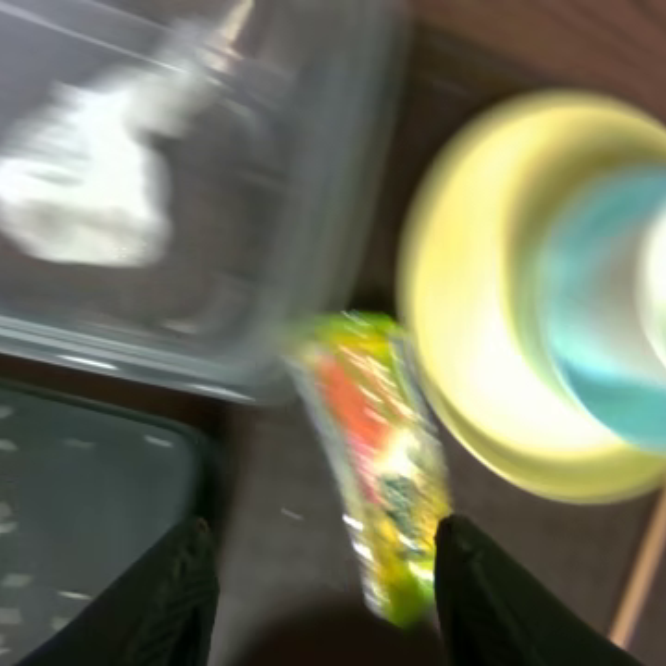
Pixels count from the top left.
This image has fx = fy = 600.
On a mirror-reversed display of this view, which side of the yellow-green wrapper at (382,461) would the crumpled white tissue at (74,176) show up on, right or left? -> right
To pass between the yellow-green wrapper at (382,461) and the crumpled white tissue at (74,176) without going around either, which side of the crumpled white tissue at (74,176) should the fingers skim past, left or right? -> right
